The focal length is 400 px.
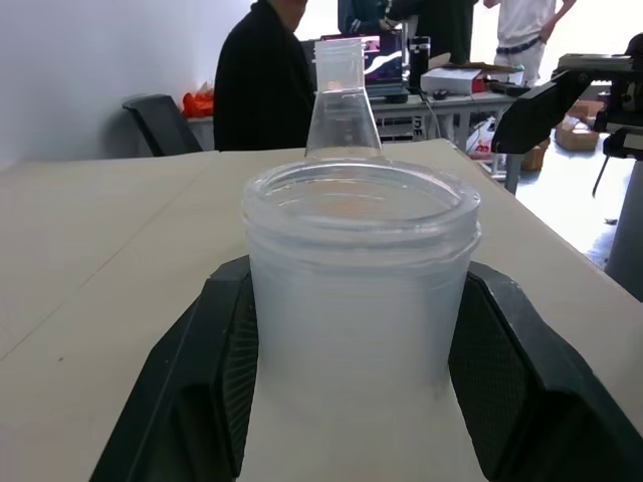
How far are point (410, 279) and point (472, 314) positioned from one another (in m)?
0.017

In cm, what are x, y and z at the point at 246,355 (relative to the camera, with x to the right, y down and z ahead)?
(-1.4, 2.1, 7.3)

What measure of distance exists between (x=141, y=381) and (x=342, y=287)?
1.37 inches

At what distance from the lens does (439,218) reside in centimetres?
6.8

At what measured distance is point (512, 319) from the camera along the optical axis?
65mm

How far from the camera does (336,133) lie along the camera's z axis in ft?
1.013

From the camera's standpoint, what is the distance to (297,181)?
3.78 inches

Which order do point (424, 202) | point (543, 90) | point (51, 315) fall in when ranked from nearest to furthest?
point (424, 202)
point (543, 90)
point (51, 315)

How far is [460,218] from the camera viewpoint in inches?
2.75

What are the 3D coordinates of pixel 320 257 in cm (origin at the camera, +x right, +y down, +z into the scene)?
(0.0, 0.3, 6.6)

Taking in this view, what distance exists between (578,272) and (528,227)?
7.6 cm

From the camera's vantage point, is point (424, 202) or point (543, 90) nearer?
point (424, 202)

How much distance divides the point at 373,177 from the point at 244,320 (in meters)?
0.049

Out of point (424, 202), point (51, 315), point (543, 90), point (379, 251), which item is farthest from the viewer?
point (51, 315)

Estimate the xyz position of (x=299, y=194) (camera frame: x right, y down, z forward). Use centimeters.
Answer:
(-0.5, -1.1, 9.3)

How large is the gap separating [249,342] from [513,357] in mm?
46

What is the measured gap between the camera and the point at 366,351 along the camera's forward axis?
0.241ft

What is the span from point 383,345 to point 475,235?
2.8cm

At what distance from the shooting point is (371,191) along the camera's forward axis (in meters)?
0.097

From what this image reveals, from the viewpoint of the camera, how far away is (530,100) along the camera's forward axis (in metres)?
0.190

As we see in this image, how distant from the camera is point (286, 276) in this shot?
71mm

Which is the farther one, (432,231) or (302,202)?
(302,202)
